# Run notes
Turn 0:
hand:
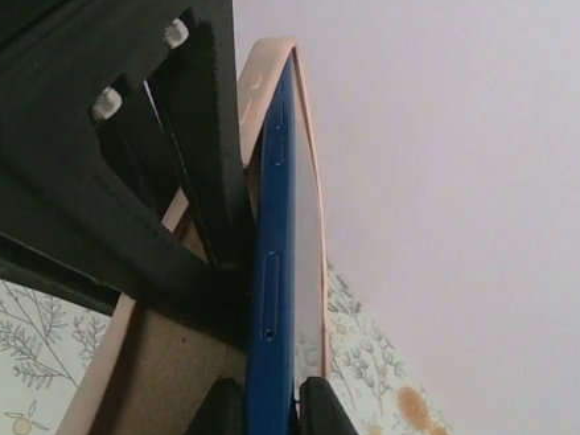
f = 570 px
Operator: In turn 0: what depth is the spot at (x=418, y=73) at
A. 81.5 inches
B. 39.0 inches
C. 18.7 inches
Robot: C.
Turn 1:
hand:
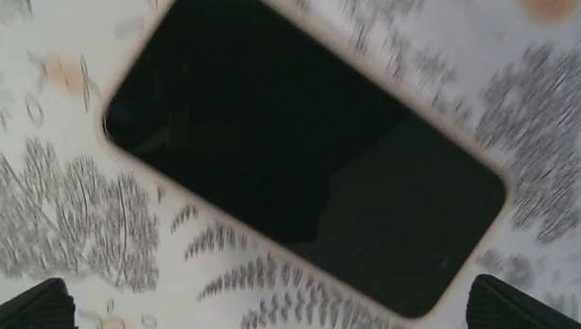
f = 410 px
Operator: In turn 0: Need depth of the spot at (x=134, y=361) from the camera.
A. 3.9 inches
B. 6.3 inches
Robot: A.
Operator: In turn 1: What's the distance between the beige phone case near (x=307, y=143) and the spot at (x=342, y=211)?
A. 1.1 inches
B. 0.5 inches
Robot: A.
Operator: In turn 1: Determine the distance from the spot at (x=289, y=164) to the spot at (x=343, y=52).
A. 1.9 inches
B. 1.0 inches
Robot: A.
